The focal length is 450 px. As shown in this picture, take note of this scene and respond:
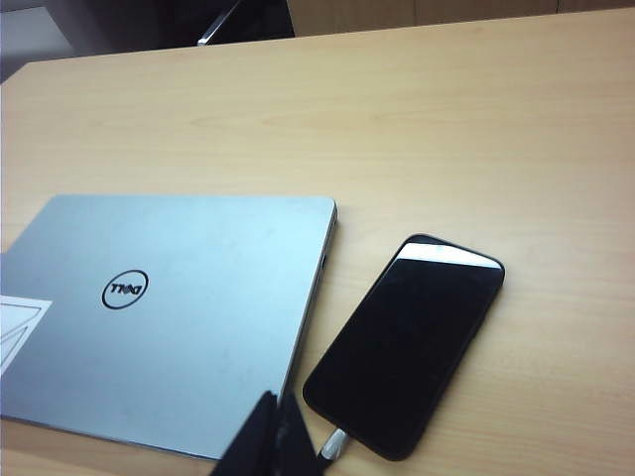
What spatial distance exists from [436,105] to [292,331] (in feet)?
1.052

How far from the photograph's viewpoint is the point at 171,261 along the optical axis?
39.4 cm

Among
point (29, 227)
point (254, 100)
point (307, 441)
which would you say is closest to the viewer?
point (307, 441)

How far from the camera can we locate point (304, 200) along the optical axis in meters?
0.411

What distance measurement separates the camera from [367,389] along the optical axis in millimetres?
293

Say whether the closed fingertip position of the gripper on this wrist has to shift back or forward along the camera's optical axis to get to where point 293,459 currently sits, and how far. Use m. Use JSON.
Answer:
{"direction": "back", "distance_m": 0.018}

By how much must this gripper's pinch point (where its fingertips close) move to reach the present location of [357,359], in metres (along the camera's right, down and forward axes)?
(0.032, 0.047, 0.212)

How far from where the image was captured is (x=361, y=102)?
54.2 cm

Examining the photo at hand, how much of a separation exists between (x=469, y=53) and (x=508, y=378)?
1.410 feet

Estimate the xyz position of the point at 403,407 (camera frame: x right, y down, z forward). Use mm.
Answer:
(50, 106, 281)

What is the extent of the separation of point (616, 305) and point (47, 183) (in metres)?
0.605

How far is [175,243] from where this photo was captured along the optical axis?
0.407 meters

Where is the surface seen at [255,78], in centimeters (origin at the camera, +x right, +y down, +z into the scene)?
(-9.5, -22.2, 63.7)

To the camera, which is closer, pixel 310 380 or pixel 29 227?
pixel 310 380

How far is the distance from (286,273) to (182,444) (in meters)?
0.139

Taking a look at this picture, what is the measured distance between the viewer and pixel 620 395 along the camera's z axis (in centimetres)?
27.0

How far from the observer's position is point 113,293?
38.2 cm

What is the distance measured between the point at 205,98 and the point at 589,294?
1.708ft

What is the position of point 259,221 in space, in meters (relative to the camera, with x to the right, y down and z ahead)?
(-0.057, -0.013, 0.405)

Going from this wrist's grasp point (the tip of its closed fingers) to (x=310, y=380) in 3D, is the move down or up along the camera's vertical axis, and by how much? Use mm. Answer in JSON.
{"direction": "down", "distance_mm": 60}

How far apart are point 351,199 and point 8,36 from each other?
2.446m

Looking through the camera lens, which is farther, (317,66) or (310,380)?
(317,66)

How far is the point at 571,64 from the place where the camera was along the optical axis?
1.667 feet

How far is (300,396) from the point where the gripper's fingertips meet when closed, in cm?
22.5

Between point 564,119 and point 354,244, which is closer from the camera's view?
point 354,244

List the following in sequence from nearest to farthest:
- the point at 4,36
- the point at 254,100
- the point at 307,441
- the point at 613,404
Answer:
the point at 307,441 → the point at 613,404 → the point at 254,100 → the point at 4,36

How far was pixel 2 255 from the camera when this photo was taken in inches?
17.57
